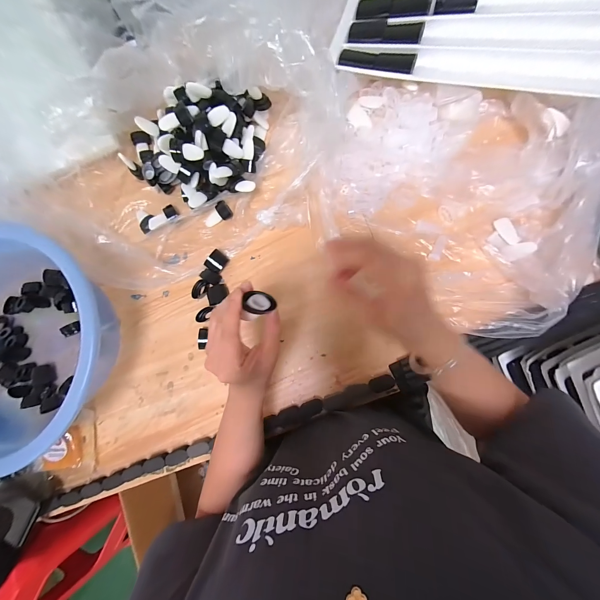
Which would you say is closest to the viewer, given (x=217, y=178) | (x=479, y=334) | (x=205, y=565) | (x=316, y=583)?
(x=316, y=583)

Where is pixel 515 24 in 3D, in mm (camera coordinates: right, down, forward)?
(311, -397, 370)

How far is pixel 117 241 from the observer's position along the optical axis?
0.464m

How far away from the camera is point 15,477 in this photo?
40.5 centimetres

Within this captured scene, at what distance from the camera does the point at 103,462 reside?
1.418 feet

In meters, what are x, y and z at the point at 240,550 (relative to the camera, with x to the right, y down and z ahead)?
(-0.048, 0.202, 0.207)

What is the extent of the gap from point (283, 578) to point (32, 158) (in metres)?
0.686

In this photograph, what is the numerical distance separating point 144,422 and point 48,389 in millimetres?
182

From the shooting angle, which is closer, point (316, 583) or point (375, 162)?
point (316, 583)

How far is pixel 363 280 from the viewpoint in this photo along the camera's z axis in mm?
223

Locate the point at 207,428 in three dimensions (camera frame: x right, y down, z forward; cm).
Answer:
(-15.3, 21.1, 42.4)

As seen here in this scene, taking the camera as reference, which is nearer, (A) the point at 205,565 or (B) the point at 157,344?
(A) the point at 205,565

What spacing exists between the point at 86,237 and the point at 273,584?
20.99 inches

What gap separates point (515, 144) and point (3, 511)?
4.036ft

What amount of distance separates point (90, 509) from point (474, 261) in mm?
1196

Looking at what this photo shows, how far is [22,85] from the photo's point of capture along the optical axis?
40.7 centimetres

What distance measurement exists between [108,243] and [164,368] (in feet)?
0.796

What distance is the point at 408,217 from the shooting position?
41.2cm

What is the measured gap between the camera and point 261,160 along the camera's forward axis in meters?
0.423

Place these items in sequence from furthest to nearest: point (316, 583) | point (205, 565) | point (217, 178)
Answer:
1. point (217, 178)
2. point (205, 565)
3. point (316, 583)

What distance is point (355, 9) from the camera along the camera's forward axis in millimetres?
439

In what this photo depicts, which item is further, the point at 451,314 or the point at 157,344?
the point at 157,344

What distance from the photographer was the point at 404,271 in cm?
21.0
